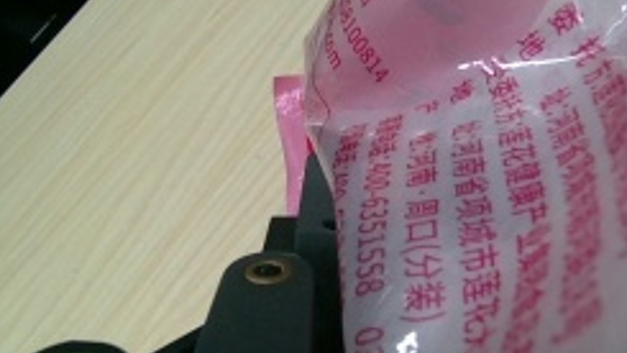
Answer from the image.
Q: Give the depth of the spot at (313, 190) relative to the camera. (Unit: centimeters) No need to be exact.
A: 10 cm
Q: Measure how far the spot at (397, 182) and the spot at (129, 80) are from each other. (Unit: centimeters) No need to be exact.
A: 30 cm
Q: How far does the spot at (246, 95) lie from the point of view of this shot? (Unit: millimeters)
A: 281 mm
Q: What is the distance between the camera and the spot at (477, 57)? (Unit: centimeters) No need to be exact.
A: 10 cm
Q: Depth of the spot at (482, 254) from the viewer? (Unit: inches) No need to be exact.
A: 3 in
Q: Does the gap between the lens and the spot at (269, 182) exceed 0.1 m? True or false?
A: True
